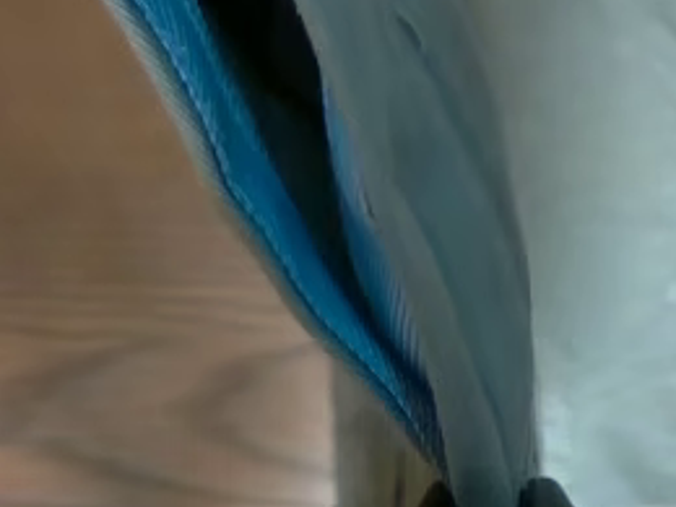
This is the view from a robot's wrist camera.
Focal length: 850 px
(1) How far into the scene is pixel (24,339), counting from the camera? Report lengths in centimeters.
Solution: 41.1
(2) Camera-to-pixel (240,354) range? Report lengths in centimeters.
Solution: 39.6
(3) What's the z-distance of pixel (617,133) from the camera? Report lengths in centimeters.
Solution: 35.7
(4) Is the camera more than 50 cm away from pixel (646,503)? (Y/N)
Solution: N
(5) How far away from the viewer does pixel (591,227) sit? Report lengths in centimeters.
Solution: 36.3
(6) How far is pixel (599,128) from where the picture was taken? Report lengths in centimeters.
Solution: 35.9
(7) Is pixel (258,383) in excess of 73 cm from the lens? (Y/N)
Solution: N
